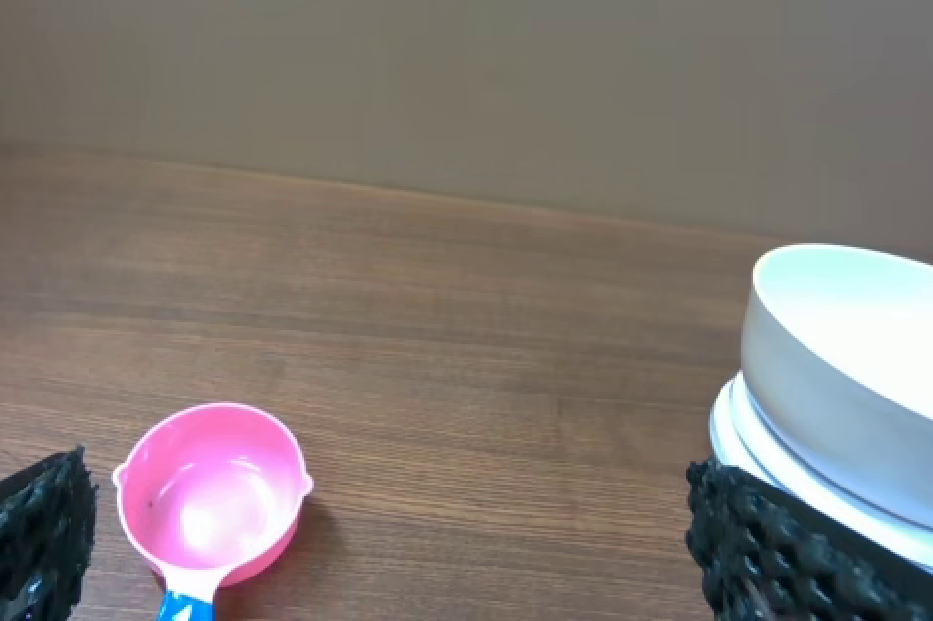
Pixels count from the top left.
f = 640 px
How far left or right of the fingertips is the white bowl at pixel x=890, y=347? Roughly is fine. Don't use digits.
Right: twenty-eight centimetres
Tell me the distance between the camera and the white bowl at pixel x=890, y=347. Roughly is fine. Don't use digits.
Thirty-six centimetres
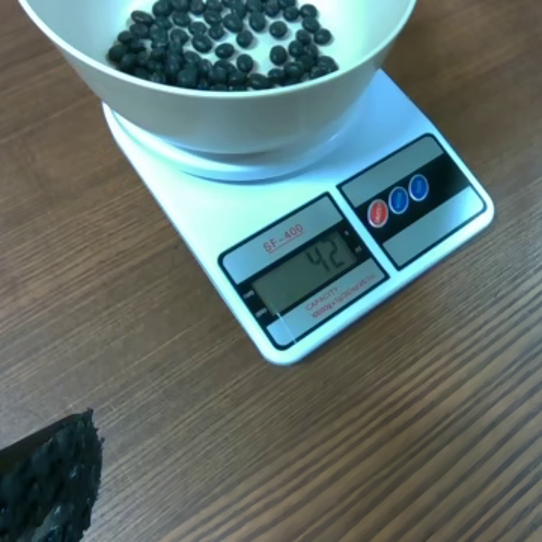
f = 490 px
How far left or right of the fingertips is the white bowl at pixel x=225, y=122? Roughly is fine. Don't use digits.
Left: four centimetres
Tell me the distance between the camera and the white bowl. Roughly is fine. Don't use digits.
Nineteen centimetres
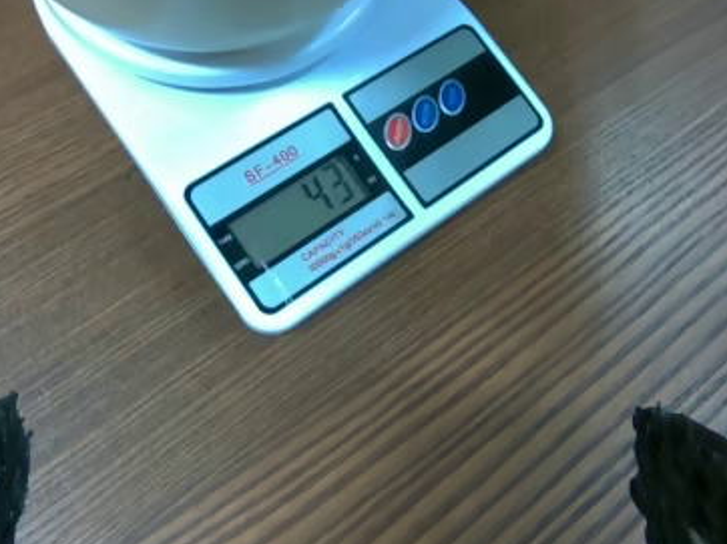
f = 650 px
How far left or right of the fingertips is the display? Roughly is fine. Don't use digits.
Left: one centimetre
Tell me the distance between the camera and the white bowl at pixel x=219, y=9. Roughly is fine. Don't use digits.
Nineteen centimetres
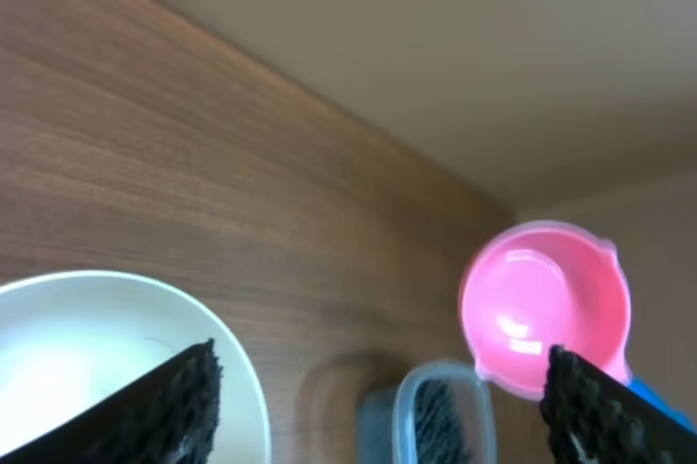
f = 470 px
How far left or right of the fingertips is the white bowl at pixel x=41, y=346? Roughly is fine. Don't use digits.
Left: sixteen centimetres
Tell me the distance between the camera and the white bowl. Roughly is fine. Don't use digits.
Twenty-one centimetres
